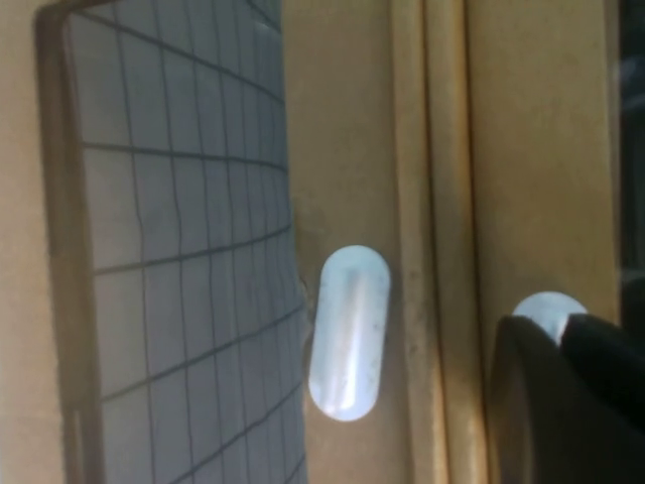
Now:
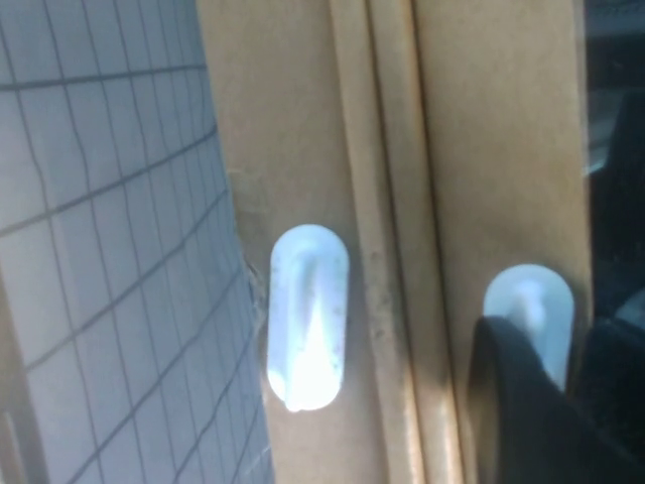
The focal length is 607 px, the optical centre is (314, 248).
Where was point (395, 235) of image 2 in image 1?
[434, 258]
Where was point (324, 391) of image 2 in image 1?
[359, 403]
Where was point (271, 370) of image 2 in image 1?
[313, 380]
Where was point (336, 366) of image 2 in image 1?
[372, 380]
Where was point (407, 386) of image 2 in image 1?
[437, 401]
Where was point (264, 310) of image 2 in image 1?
[311, 322]
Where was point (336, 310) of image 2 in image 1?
[376, 325]
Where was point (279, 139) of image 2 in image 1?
[338, 169]
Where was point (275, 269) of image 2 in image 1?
[324, 283]
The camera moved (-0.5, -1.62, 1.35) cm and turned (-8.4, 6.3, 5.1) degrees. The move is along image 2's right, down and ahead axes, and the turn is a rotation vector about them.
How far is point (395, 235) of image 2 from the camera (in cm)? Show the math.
Same point in image 1: (434, 258)
Lens distortion: small
Corrected for the turn = (434, 258) rotated by (8.4, -6.3, -5.1) degrees = (363, 161)
Shift in y = 161 − 235 = -74 px
Pixels from centre = 161 − 248 = -87 px
Depth = (focal length × move down − pixels from centre × move ahead) / shift = (607 × (-1.62) − (-87) × 1.35) / (-74) = (-983.34 − (-117.45)) / (-74) = -865.89 / (-74) = 11.7 cm
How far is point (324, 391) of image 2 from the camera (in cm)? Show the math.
Same point in image 1: (359, 403)
Lens distortion: small
Corrected for the turn = (359, 403) rotated by (8.4, -6.3, -5.1) degrees = (301, 309)
Shift in y = 309 − 391 = -82 px
Pixels from centre = 309 − 248 = 61 px
Depth = (focal length × move down − pixels from centre × move ahead) / shift = (607 × (-1.62) − 61 × 1.35) / (-82) = (-983.34 − 82.35) / (-82) = -1065.69 / (-82) = 13.0 cm
